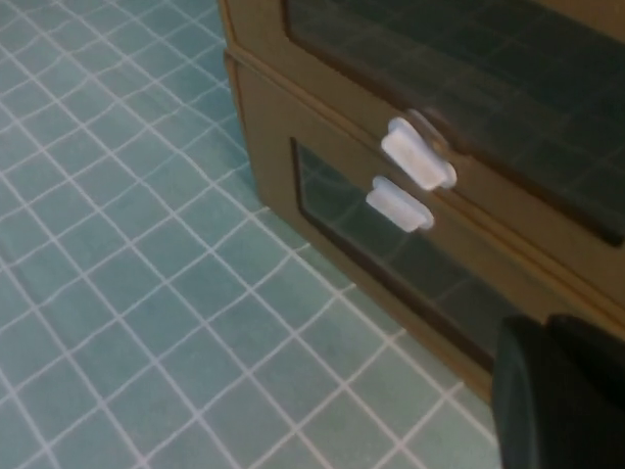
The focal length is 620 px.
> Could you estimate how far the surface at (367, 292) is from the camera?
427 millimetres, roughly.
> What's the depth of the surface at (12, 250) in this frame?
The surface at (12, 250) sits about 487 millimetres away.
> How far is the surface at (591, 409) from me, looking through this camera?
Around 77 millimetres.
